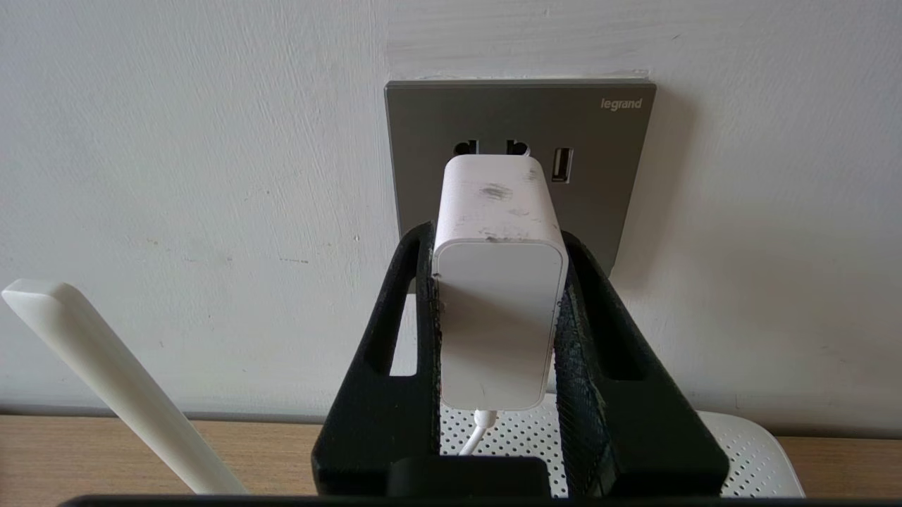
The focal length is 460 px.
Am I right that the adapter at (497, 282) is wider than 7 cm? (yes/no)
no

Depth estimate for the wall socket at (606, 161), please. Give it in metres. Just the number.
0.15

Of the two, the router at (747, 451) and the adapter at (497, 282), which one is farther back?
router

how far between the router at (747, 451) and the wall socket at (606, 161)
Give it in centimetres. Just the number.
16

